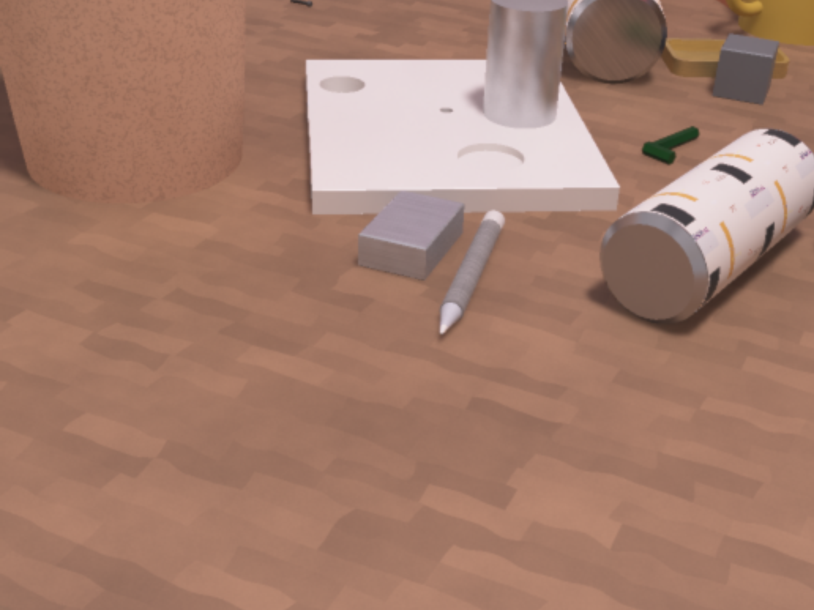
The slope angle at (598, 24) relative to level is 90°.
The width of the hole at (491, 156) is 3.7 centimeters.
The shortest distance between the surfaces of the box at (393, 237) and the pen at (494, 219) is 0.8 centimeters.
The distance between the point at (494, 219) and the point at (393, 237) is 6.1 centimeters.
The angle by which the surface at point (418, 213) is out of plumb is 90°.
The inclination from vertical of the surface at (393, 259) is 0°.
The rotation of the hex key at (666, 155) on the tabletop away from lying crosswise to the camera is 42°.
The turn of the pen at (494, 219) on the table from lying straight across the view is 74°.
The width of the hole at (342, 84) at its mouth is 2.8 centimeters.
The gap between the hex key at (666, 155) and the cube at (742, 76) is 7.3 centimeters.
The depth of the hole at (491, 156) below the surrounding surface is 0.5 centimeters.
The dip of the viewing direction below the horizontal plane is 32°.
